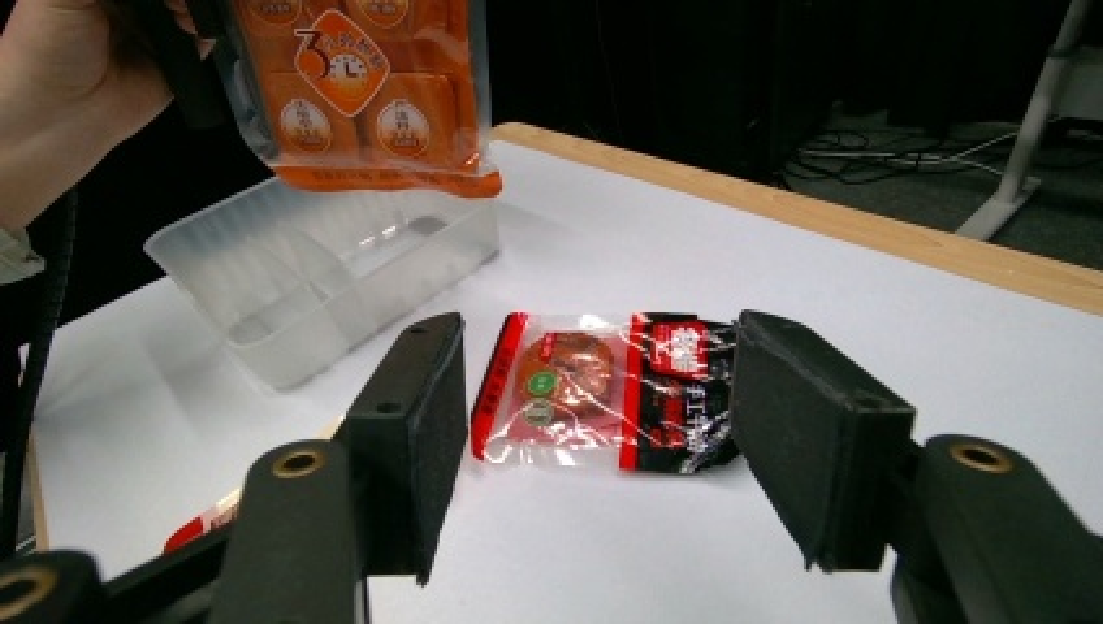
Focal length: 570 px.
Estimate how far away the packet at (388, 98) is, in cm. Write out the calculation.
Real span ≈ 17.5 cm
Edge pixels: (230, 98), (487, 98)
Span in the image = 487 − 230 = 257 px
Depth = focal length × real span / span in the image = 570 × 17.5 / 257 = 38.8 cm
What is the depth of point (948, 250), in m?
0.402
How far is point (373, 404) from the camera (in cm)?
7.3
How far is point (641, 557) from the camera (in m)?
0.260
